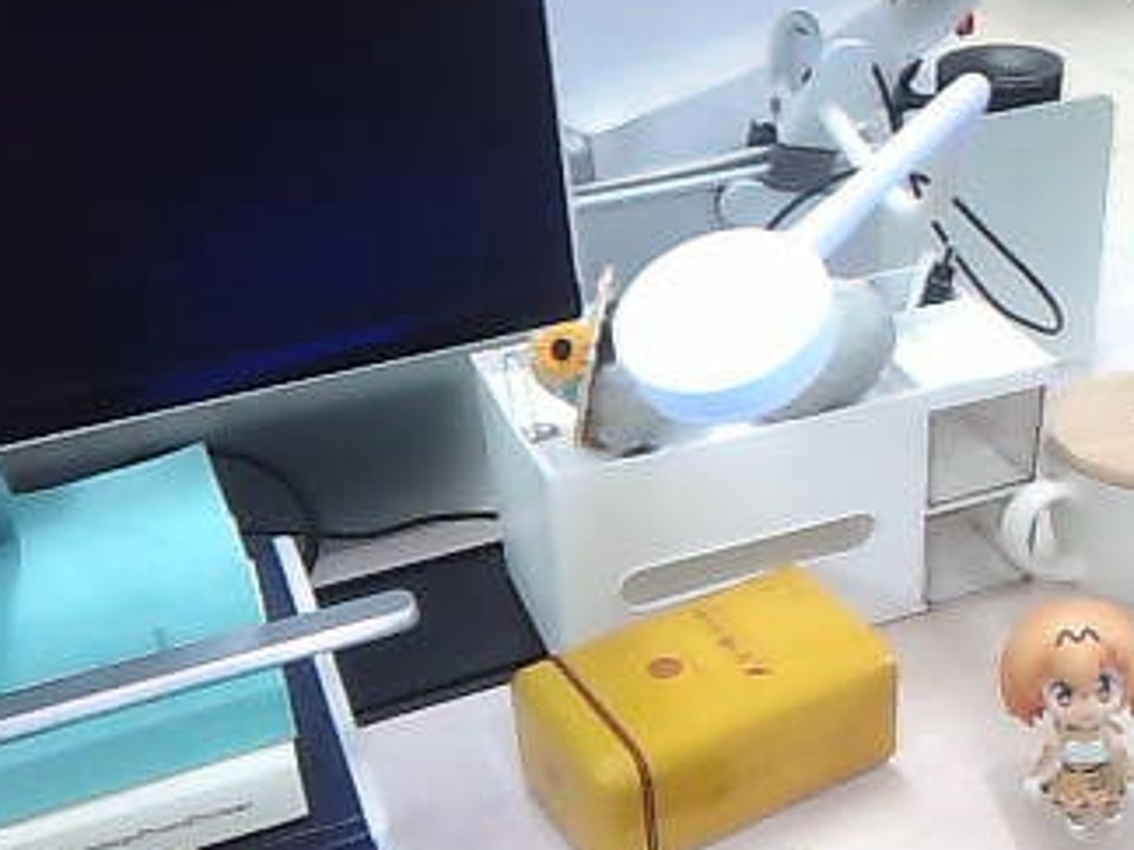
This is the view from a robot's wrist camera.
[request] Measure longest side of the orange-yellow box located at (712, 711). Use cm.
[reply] 15.3cm
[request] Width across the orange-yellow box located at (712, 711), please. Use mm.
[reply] 91mm
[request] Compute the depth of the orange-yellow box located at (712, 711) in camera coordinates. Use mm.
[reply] 603mm
